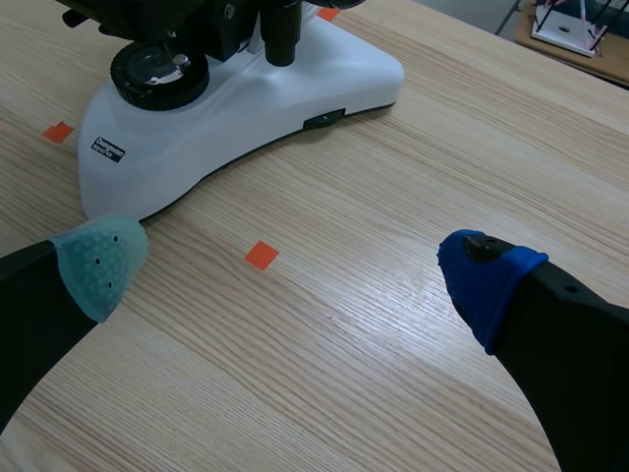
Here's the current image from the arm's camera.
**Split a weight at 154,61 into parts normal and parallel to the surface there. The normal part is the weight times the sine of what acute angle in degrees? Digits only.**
84

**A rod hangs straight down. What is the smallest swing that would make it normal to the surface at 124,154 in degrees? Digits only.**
20

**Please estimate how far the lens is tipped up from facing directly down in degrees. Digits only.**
28

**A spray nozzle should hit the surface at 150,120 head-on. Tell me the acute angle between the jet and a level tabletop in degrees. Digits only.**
60

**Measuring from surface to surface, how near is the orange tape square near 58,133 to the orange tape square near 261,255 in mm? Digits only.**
197

